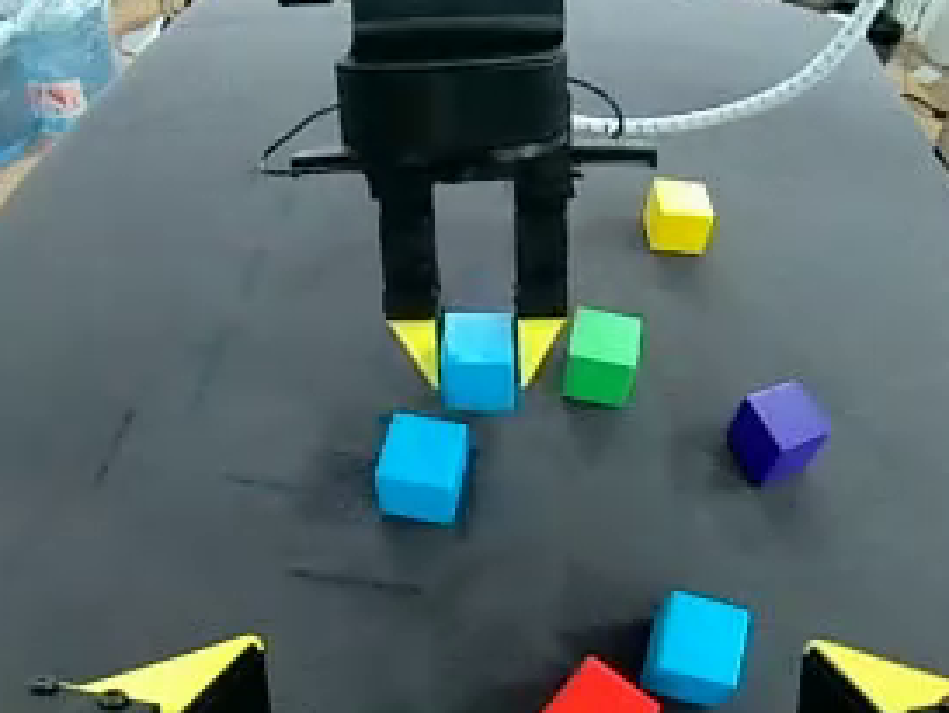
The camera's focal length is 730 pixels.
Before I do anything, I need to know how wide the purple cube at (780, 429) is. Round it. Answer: around 0.04 m
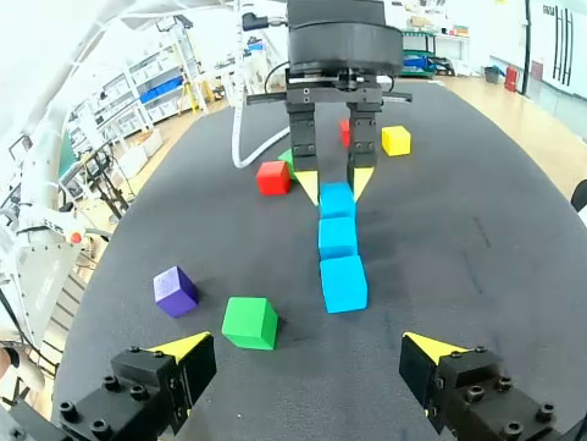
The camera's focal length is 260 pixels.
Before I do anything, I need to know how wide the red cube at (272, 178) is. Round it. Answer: around 0.04 m
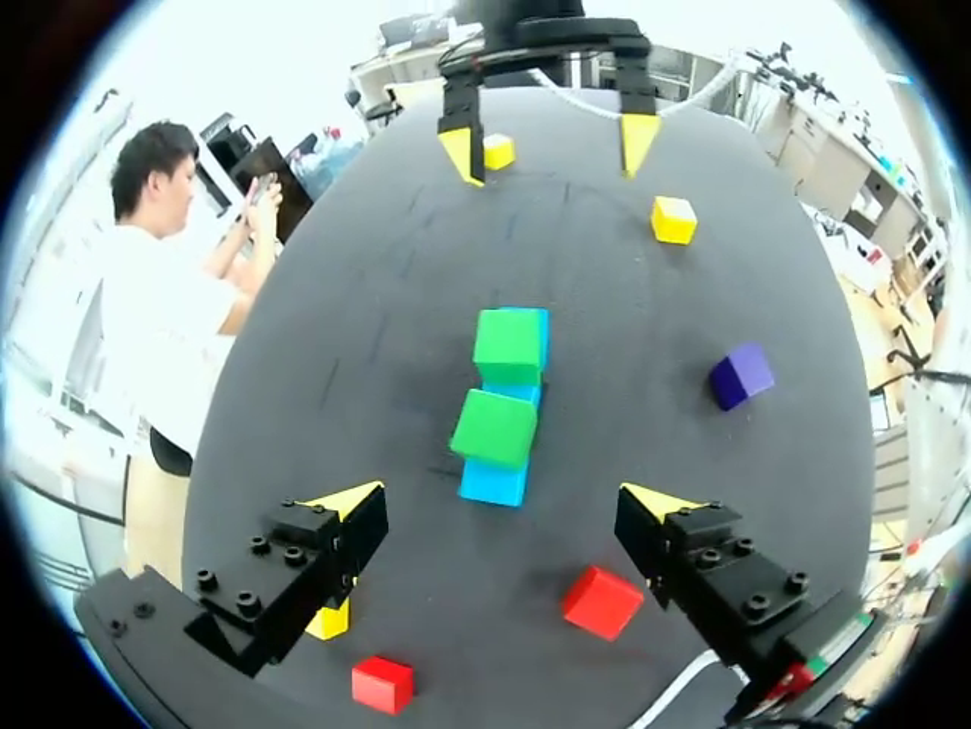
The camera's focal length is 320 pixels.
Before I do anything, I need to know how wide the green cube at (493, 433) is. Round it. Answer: around 0.03 m
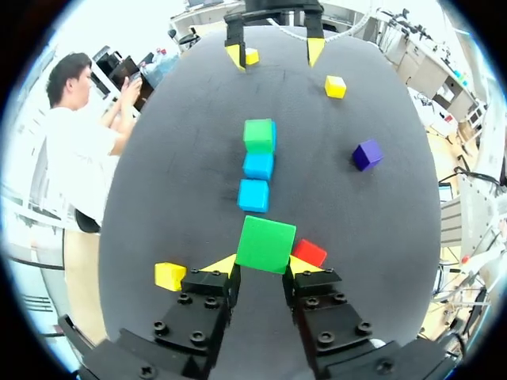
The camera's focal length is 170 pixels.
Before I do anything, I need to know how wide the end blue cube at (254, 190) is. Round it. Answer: around 0.03 m
